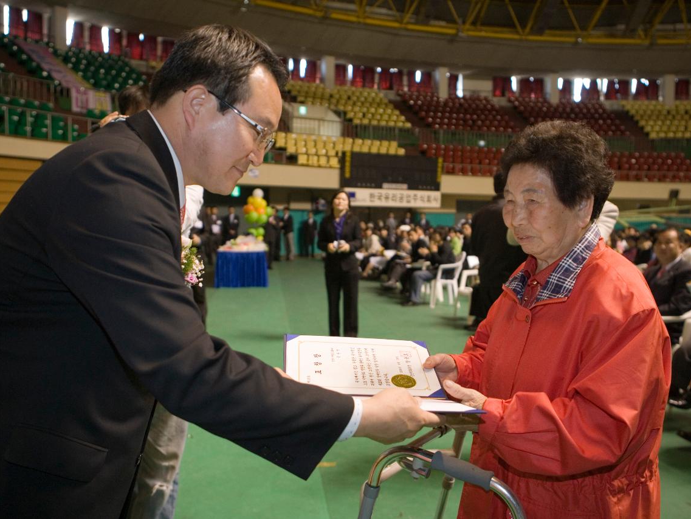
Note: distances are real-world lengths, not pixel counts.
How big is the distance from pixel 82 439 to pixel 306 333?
6434 millimetres

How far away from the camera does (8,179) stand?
42.3ft

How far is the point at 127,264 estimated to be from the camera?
1024 millimetres

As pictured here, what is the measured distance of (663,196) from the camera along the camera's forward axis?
2178cm

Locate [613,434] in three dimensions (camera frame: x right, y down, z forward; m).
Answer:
(0.58, 0.38, 1.23)

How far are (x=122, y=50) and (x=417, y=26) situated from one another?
12.1m

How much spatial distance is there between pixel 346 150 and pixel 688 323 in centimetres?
1543

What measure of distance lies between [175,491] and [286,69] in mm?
1978

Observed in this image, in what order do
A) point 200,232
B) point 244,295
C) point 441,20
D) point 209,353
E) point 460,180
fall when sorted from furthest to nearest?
point 441,20 → point 460,180 → point 200,232 → point 244,295 → point 209,353

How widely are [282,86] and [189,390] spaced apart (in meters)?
0.80

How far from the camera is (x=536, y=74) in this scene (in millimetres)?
26628

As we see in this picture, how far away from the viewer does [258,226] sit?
1322 centimetres

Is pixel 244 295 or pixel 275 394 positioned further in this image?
pixel 244 295

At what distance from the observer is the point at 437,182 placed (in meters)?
20.2

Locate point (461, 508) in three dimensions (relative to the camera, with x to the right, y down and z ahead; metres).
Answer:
(0.34, 0.73, 1.68)

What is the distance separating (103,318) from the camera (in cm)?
103

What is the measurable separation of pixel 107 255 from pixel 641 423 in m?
1.24

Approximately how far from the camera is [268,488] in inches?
130

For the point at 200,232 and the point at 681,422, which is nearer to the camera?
the point at 681,422

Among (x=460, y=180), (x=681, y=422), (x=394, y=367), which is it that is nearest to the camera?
(x=394, y=367)

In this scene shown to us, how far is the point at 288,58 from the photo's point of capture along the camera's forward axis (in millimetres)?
25137

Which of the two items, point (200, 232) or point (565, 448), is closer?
point (565, 448)

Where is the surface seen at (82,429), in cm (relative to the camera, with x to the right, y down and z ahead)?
(-51, 33, 111)
